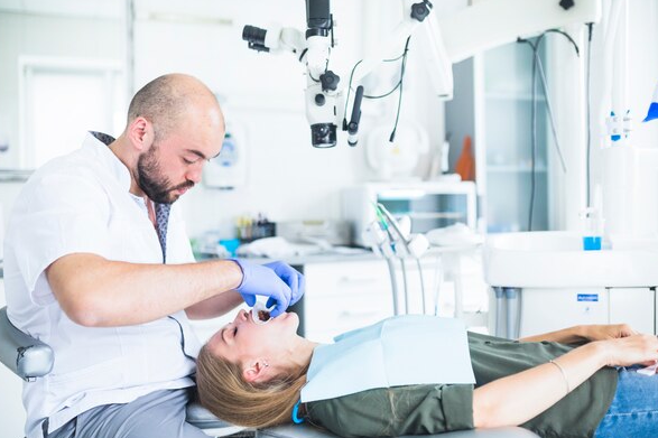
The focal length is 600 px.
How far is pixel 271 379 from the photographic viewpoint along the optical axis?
4.63ft

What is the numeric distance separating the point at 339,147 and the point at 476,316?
1.68 metres

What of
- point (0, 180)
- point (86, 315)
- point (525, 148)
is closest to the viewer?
point (86, 315)

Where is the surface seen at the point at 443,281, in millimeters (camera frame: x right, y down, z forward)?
(564, 309, 2931)

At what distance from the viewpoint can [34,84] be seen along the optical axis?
2.84 metres

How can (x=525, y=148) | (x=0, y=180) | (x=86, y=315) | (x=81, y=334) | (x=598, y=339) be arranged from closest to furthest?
(x=86, y=315)
(x=81, y=334)
(x=598, y=339)
(x=0, y=180)
(x=525, y=148)

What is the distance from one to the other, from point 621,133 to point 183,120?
4.12ft

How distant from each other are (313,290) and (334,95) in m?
1.40

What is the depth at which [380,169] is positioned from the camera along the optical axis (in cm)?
333

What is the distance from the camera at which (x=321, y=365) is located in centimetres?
129

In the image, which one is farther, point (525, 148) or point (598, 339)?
point (525, 148)

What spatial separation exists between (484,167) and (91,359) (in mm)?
2536

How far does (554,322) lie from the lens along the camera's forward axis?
1759 mm

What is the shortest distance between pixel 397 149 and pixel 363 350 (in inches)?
87.2

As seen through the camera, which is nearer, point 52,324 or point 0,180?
point 52,324

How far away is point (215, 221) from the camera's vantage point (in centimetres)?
321

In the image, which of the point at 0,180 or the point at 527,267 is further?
the point at 0,180

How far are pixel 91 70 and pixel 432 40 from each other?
1880mm

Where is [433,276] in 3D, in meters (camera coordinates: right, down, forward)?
(0.52, 0.29, 2.97)

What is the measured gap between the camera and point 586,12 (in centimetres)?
176

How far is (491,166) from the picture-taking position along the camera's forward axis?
134 inches

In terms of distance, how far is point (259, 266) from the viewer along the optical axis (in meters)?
1.31

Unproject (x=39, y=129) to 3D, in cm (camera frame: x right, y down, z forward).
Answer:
(-138, -43, 286)
